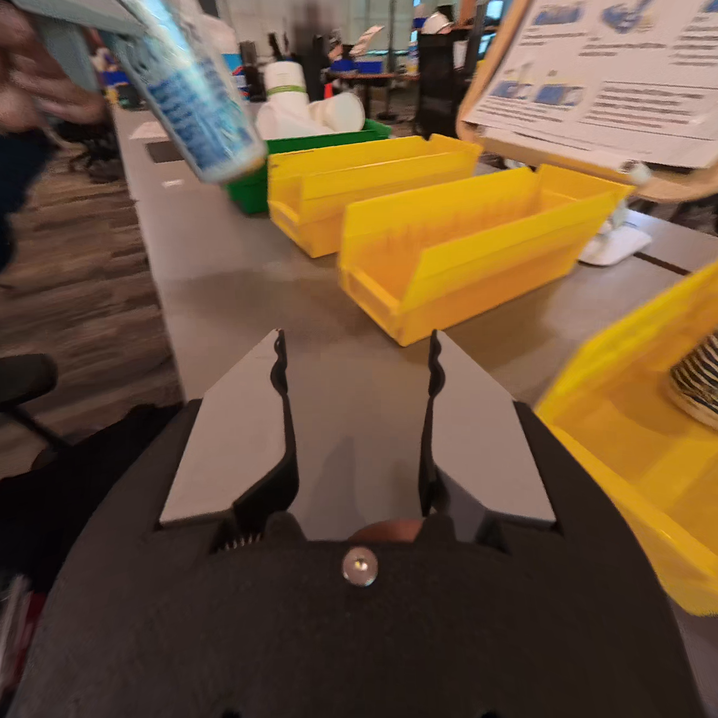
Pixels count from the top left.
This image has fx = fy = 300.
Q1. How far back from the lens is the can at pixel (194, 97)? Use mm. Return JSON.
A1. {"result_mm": 206}

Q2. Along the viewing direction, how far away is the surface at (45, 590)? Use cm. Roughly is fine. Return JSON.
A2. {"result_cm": 26}

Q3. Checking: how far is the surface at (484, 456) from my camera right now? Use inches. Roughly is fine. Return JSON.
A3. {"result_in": 3}

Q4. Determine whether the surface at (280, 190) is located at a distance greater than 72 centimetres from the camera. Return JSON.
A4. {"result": false}

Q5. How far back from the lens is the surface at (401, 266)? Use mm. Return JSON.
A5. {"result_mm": 337}

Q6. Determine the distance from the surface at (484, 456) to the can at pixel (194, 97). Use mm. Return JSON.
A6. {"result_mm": 282}

